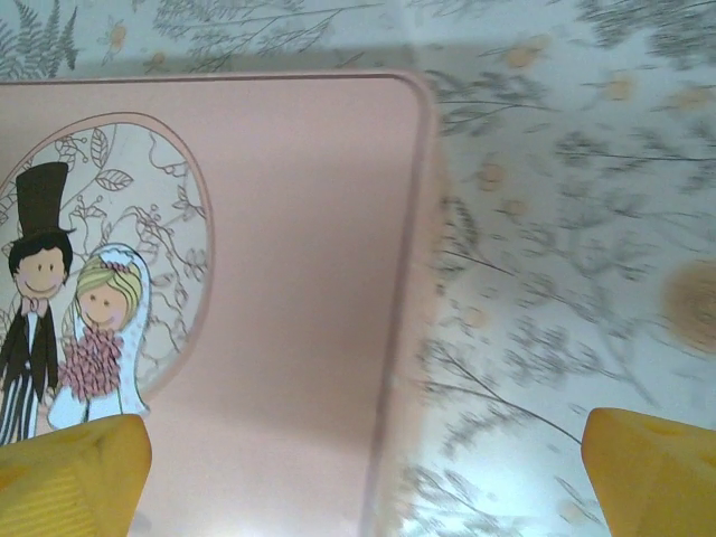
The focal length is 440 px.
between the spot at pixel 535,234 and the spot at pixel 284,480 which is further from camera The spot at pixel 535,234.
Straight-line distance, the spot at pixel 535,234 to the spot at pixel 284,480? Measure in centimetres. ~14.8 centimeters.
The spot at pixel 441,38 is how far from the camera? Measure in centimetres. ~22.7 centimeters.
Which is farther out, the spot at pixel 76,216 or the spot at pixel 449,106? The spot at pixel 449,106.
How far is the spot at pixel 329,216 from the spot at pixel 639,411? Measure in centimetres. ~15.2 centimeters.
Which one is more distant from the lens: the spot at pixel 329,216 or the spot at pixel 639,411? The spot at pixel 639,411.
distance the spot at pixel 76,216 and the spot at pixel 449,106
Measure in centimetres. ~17.5 centimeters.
